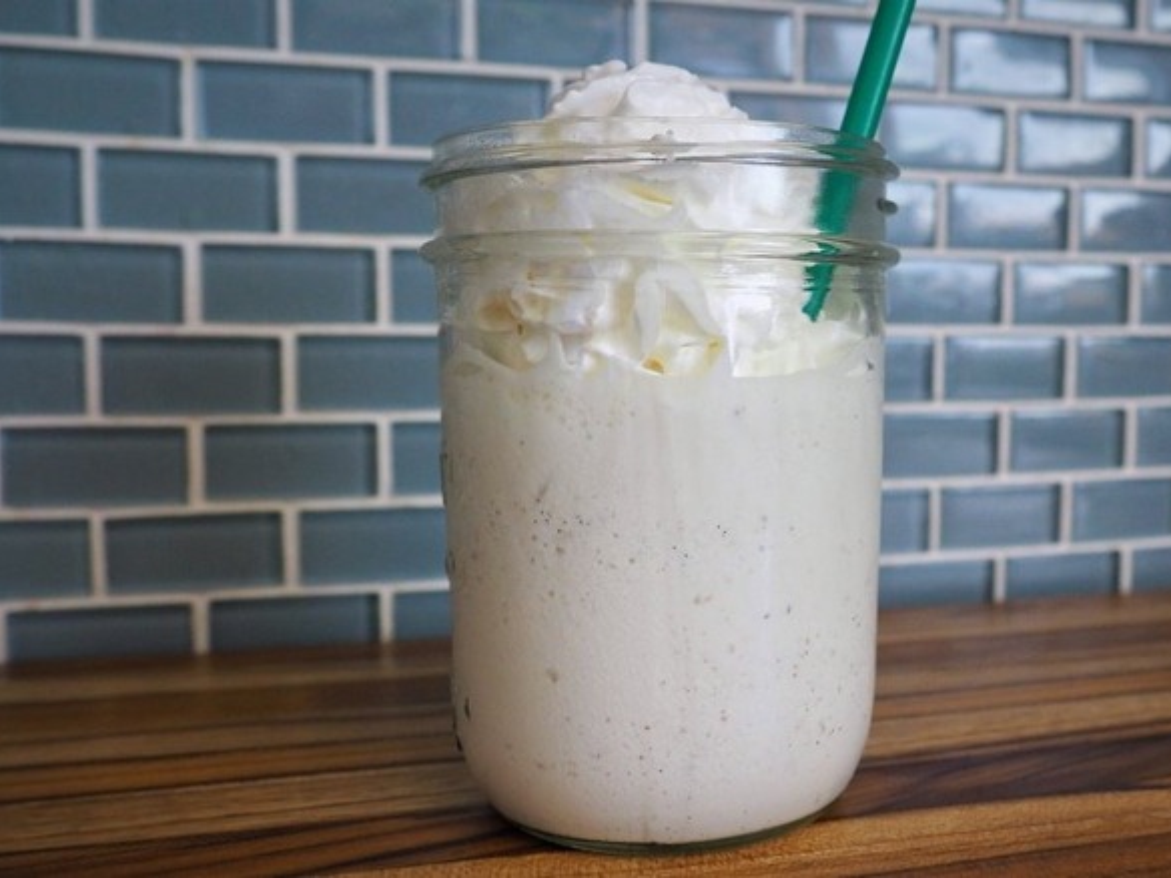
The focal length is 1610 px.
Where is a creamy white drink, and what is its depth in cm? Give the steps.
Location: (658, 480)
Edges: (628, 71), (676, 840)
Size in the image = sqrt((676 - 628)**2 + (840 - 71)**2) = 770 px
True size ~ 14.0 cm
Depth = focal length * true size / size in the image = 1610 * 14.0 / 770 = 29.3 cm
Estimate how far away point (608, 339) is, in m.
0.285
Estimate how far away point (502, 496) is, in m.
0.298
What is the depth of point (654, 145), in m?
0.283
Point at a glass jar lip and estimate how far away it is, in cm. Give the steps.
Location: (650, 145)
Edges: (434, 145), (879, 145)
Size in the image = 879 - 434 = 445 px
True size ~ 8.0 cm
Depth = focal length * true size / size in the image = 1610 * 8.0 / 445 = 28.9 cm
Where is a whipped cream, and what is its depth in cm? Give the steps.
Location: (630, 273)
Edges: (442, 193), (867, 317)
Size in the image = sqrt((867 - 442)**2 + (317 - 193)**2) = 443 px
True size ~ 7.9 cm
Depth = focal length * true size / size in the image = 1610 * 7.9 / 443 = 28.7 cm
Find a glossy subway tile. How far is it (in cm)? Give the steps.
Location: (189, 375)
Edges: (103, 375), (279, 375)
Size in the image = 279 - 103 = 176 px
True size ~ 4.8 cm
Depth = focal length * true size / size in the image = 1610 * 4.8 / 176 = 43.9 cm
